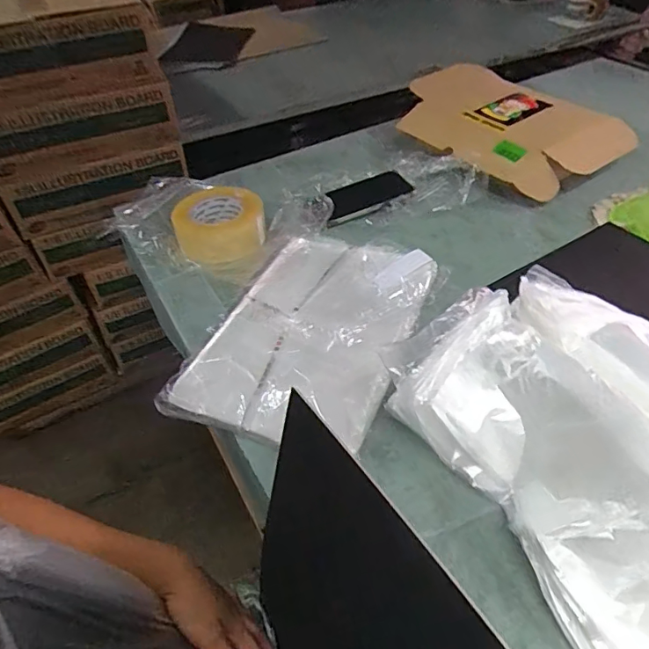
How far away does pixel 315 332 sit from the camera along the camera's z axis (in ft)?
2.028

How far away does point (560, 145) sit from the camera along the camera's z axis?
0.806 meters

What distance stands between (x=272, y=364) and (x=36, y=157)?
39.52 inches

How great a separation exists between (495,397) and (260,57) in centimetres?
212.3

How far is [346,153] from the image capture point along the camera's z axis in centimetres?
95.0

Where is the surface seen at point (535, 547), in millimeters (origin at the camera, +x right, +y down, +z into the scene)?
(171, 181, 405)

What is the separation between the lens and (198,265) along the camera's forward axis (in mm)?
769

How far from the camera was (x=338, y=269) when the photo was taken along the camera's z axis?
70.2 cm

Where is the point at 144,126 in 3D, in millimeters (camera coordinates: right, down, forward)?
(-458, -505, 1272)

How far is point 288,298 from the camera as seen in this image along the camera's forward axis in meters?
0.673

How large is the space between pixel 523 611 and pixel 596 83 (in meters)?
1.216

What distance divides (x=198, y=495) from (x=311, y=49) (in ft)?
6.488

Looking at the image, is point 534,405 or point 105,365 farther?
point 105,365

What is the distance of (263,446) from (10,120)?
3.826ft

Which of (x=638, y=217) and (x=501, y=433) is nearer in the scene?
(x=501, y=433)

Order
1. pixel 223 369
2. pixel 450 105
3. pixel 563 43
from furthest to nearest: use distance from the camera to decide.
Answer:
pixel 563 43
pixel 450 105
pixel 223 369

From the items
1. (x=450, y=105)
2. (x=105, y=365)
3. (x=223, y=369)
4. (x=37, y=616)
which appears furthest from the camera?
(x=105, y=365)

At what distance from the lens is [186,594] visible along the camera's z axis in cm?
45.0

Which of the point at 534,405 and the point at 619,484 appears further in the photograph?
the point at 534,405

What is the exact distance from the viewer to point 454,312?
18.46 inches

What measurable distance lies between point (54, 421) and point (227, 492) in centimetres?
62.5

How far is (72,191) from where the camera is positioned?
1.273 m

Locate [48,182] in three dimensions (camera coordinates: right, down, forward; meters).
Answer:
(-0.700, -0.360, 1.268)
